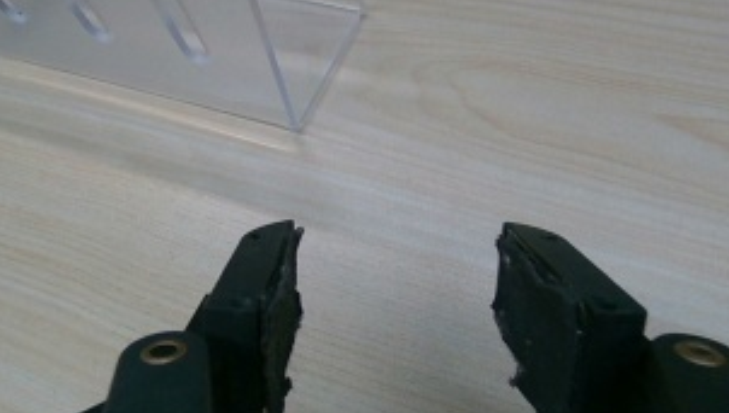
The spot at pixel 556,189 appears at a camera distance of 16.4 centimeters.
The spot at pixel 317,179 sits 17.4 centimeters from the camera.
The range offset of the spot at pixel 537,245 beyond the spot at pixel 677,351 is 2.3 centimeters.
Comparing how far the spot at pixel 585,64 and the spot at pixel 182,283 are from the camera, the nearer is the spot at pixel 182,283.
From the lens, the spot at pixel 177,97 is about 19.2 centimeters away.
